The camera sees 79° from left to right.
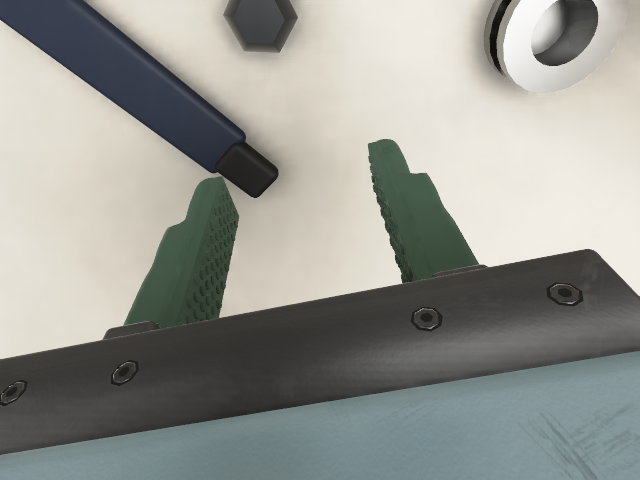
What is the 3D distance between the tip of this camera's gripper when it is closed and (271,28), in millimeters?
62

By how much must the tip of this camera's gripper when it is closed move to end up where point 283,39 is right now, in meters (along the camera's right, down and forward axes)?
(-0.007, -0.060, 0.008)

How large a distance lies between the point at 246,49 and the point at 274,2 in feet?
0.07

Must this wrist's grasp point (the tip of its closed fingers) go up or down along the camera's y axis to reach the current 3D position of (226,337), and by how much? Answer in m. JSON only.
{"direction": "down", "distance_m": 0.039}

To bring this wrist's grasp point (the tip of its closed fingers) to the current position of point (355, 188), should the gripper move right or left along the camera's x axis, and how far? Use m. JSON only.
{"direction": "right", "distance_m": 0.028}

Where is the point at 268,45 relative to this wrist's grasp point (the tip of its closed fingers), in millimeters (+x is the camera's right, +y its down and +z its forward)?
(-13, -57, 7)

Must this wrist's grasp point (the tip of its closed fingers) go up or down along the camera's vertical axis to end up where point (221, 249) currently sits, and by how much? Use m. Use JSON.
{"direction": "down", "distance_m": 0.026}

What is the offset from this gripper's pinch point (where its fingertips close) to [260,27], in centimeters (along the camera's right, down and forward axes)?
(-1.6, -6.1, 0.2)

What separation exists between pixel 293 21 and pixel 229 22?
0.03m

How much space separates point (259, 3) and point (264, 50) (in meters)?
0.02

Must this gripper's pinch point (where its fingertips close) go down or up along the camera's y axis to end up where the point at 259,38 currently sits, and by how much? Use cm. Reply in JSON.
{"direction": "up", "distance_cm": 5.8}

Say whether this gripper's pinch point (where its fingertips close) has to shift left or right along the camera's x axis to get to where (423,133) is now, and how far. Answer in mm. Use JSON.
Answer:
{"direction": "right", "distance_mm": 62}

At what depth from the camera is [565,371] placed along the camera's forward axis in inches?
1.91

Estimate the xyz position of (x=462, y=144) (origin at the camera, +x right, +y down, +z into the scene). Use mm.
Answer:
(76, -51, 207)

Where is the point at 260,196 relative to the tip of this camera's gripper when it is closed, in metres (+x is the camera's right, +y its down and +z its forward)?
(-0.026, -0.002, 0.071)

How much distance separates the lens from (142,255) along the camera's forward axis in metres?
0.24

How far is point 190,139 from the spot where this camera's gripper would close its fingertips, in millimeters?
76

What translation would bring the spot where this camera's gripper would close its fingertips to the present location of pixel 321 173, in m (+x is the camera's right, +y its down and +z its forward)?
(0.009, -0.014, 0.064)

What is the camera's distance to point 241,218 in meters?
0.23

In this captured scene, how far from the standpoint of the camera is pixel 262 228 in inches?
9.27
